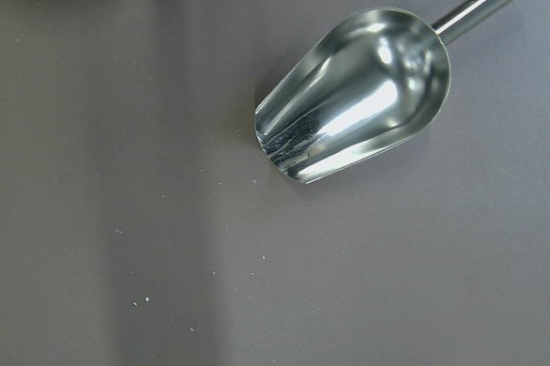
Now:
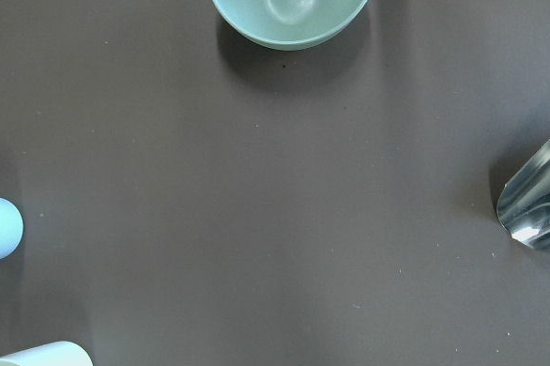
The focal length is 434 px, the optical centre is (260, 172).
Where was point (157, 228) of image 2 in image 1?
out of view
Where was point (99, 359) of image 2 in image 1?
out of view
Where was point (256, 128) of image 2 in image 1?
[18, 43]
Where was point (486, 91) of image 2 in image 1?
[258, 12]
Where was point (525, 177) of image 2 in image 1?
[276, 103]
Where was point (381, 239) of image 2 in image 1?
[146, 165]
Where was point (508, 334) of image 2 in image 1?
[263, 258]
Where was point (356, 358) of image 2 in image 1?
[117, 281]
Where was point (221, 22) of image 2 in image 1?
out of view
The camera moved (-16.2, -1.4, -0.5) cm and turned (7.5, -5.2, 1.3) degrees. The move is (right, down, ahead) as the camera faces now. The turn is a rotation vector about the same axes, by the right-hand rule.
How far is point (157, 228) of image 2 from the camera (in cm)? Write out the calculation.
Match in image 1: out of view, so can't triangulate
Depth ~ 38.7 cm
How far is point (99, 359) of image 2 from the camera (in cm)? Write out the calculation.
Match in image 1: out of view, so can't triangulate
Depth ~ 38.3 cm
